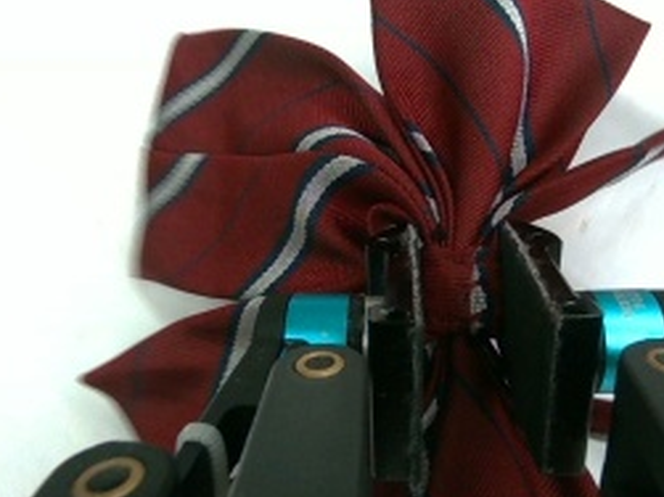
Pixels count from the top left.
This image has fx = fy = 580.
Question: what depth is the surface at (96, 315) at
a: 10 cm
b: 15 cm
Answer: b

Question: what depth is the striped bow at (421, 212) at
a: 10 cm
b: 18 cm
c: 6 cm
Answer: a

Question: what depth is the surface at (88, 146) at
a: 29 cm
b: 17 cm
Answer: b

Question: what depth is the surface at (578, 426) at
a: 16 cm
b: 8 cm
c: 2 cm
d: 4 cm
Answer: b

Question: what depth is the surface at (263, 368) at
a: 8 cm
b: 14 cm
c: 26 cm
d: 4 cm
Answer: a

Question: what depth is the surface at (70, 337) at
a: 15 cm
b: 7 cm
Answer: a

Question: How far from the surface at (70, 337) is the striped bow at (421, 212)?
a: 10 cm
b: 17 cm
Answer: a

